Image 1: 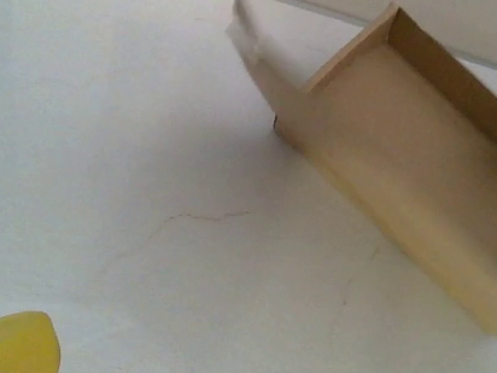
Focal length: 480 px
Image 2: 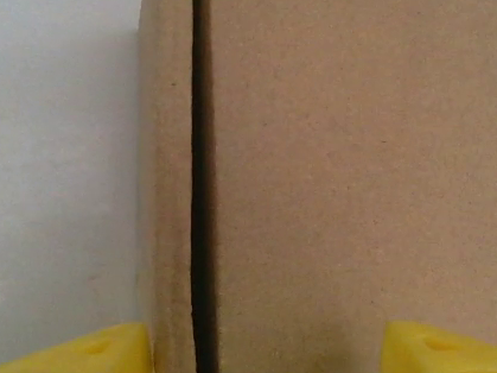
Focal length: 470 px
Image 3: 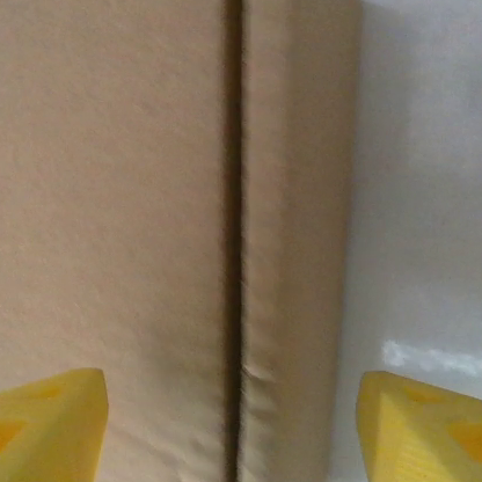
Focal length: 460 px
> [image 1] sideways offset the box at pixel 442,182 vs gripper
14.9 cm to the right
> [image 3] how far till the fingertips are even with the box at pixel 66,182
4.8 cm
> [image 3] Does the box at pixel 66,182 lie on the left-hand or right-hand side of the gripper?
left
